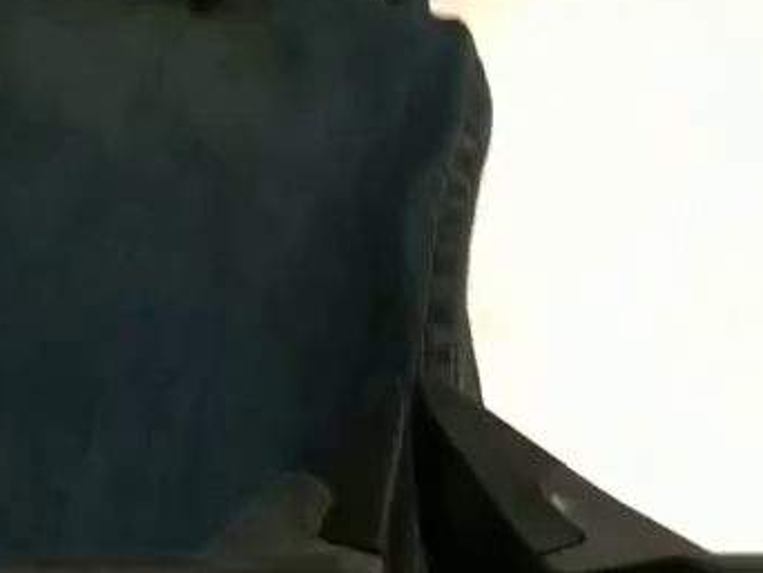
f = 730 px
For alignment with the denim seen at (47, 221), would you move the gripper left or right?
Left.
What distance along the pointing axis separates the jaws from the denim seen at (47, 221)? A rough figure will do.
7 centimetres.
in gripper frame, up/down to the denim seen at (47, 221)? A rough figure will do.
Up by 1 centimetre.
